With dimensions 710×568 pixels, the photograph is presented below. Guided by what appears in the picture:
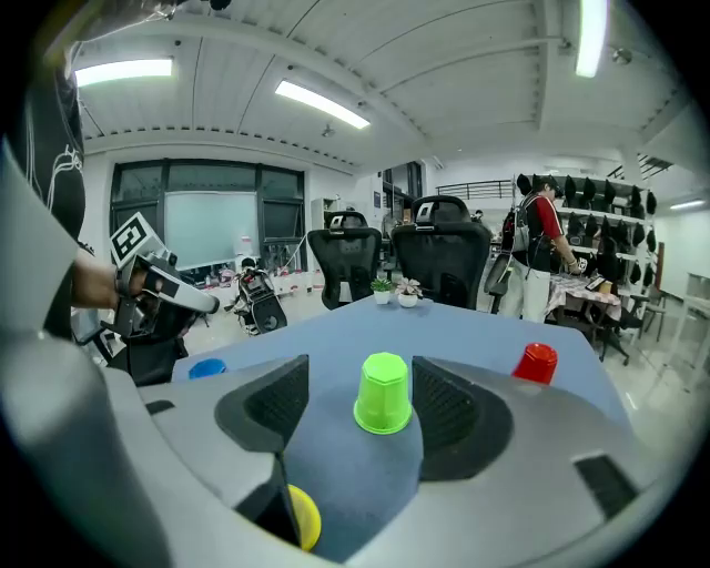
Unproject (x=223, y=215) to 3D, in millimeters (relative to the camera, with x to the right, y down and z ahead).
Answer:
(-2338, -1079, 2329)

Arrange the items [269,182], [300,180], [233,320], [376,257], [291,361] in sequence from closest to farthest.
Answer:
1. [291,361]
2. [376,257]
3. [233,320]
4. [269,182]
5. [300,180]

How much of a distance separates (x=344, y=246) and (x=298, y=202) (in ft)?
9.188

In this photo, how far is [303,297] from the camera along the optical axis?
9.540 ft

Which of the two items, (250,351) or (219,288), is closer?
(250,351)

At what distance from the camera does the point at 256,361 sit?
0.275m

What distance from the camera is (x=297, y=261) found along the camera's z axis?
11.344 ft

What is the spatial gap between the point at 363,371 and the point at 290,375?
11.9 centimetres

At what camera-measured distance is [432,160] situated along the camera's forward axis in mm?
5393

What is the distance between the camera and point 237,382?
0.160 ft

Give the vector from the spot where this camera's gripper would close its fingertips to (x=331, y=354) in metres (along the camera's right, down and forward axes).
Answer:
(-0.048, 0.097, 0.204)

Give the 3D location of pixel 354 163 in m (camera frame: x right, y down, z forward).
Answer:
(-0.108, -2.727, 3.530)

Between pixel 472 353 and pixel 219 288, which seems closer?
pixel 472 353

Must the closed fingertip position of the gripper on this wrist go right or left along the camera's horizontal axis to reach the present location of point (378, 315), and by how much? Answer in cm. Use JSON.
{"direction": "right", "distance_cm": 6.5}

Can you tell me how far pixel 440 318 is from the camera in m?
0.434

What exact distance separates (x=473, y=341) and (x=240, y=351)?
50.8 cm

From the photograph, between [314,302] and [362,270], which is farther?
[314,302]

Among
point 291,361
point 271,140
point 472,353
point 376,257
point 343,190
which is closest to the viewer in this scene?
point 291,361

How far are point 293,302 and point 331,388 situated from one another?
106.35 inches

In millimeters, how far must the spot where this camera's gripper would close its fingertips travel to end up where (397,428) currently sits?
140

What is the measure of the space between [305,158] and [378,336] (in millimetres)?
3658

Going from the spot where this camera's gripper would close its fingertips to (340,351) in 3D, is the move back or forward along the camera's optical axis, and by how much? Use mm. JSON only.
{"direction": "forward", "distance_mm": 215}

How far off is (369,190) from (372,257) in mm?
3912

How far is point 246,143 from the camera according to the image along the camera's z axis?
1994 millimetres

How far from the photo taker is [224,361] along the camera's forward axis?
258 mm

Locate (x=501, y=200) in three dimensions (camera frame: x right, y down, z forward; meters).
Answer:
(4.870, -2.659, 4.361)

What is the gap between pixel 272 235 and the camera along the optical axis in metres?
3.006
